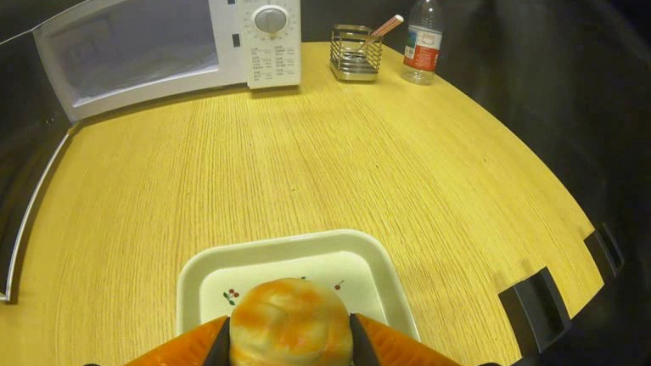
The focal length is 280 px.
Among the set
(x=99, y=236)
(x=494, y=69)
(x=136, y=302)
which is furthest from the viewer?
(x=494, y=69)

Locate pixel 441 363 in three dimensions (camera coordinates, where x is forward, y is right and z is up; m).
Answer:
(0.082, 0.050, -0.080)

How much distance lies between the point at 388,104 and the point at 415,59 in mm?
142

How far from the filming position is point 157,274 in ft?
0.58

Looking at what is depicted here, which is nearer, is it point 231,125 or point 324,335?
point 324,335

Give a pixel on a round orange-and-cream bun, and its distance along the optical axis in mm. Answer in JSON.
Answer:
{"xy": [290, 337], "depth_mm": 103}

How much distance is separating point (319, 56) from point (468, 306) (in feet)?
1.78

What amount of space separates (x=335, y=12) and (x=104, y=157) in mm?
642

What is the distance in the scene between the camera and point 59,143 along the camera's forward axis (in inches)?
10.66

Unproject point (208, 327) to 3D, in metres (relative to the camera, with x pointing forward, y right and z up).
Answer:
(0.112, -0.057, -0.082)

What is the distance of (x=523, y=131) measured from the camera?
536mm

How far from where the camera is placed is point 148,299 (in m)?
0.16

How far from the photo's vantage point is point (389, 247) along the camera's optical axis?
8.38 inches

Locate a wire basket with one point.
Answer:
(356, 53)

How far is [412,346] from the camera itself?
9.9 cm

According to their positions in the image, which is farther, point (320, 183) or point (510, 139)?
point (510, 139)

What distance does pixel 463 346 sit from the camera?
0.15 metres

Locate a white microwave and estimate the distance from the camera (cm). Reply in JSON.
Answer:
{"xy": [268, 23], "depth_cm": 28.0}

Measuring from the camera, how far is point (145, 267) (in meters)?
0.18

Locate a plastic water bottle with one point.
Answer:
(423, 38)

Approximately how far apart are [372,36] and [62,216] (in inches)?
19.47

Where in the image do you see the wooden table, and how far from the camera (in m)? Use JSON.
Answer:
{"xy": [294, 159], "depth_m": 0.283}

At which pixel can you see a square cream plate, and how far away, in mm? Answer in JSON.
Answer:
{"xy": [251, 261], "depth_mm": 191}
